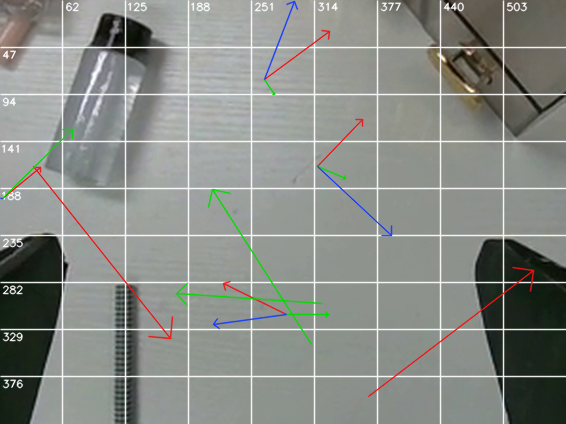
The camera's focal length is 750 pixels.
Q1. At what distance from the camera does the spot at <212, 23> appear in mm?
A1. 412 mm

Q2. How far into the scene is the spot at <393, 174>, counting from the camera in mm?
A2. 390 mm

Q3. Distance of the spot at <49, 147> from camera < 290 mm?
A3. No

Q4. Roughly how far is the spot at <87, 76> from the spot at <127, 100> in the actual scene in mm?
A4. 24 mm

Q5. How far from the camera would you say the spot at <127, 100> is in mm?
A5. 395 mm

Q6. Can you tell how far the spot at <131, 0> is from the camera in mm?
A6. 420 mm

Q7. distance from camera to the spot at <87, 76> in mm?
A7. 388 mm

